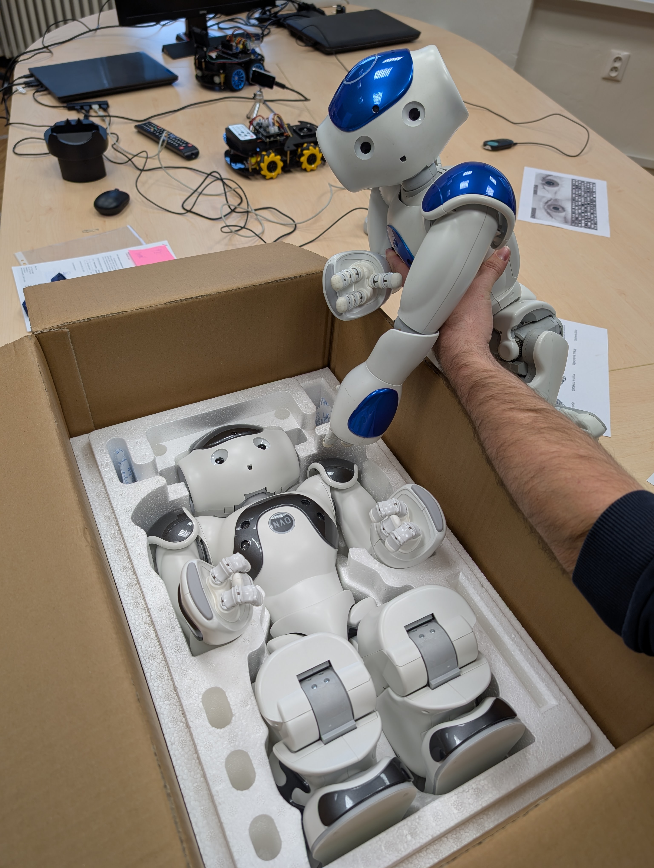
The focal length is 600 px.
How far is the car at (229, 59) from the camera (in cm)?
182.9
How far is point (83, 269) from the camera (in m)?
1.13
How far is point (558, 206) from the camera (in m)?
1.49
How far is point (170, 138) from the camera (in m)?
1.53
